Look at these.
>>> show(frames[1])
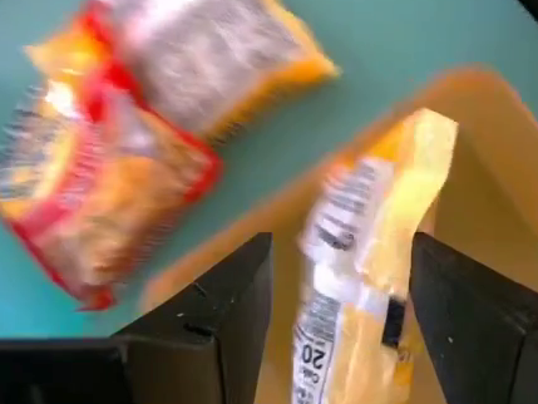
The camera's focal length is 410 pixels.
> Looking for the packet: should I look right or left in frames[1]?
Left
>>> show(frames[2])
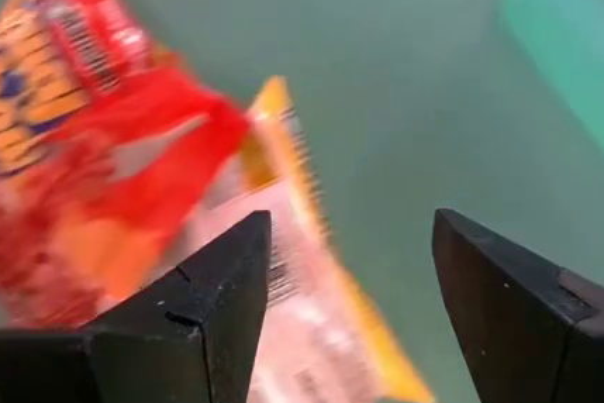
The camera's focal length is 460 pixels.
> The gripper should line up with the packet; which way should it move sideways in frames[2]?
Left
